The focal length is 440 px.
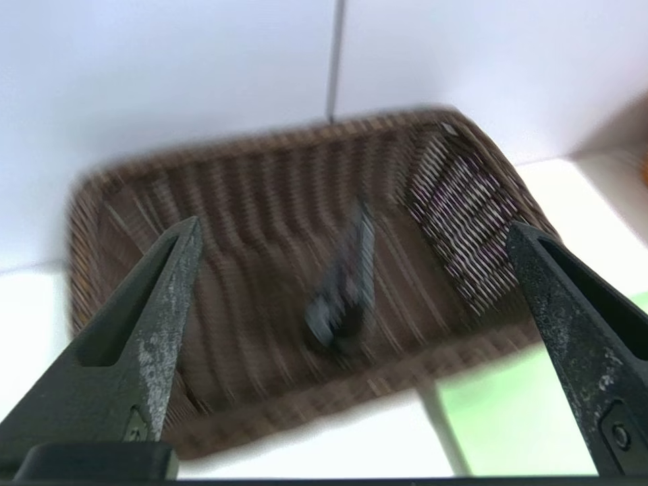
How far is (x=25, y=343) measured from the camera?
331 millimetres

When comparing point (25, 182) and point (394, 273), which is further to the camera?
point (394, 273)

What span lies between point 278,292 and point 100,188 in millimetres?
151

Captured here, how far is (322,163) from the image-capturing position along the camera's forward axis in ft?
1.13

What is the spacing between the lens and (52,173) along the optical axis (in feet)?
0.97

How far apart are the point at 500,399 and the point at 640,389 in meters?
0.28

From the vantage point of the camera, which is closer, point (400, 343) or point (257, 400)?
point (257, 400)

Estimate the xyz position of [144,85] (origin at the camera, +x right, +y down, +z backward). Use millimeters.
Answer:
(-109, -96, -263)

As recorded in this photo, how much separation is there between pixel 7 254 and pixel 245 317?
0.20 metres

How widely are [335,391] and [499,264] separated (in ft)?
0.55

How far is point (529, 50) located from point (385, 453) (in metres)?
0.32

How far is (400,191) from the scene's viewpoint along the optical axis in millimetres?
395

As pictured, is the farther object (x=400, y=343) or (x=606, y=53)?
(x=606, y=53)

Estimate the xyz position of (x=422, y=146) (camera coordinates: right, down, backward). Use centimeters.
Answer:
(8.1, -8.0, -35.9)

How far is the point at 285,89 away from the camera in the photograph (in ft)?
0.97

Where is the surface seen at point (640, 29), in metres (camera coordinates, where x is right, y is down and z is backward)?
(0.263, -0.177, -0.360)

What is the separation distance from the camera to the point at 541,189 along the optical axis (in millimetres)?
456

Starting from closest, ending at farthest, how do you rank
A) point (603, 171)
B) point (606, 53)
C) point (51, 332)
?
point (51, 332) → point (606, 53) → point (603, 171)

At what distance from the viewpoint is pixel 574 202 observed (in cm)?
44.6

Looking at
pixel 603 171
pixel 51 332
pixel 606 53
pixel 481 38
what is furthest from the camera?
pixel 603 171

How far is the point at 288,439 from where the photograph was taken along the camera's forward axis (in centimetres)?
30.3

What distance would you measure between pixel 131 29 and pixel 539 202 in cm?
39.6

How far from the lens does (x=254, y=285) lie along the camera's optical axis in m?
0.35
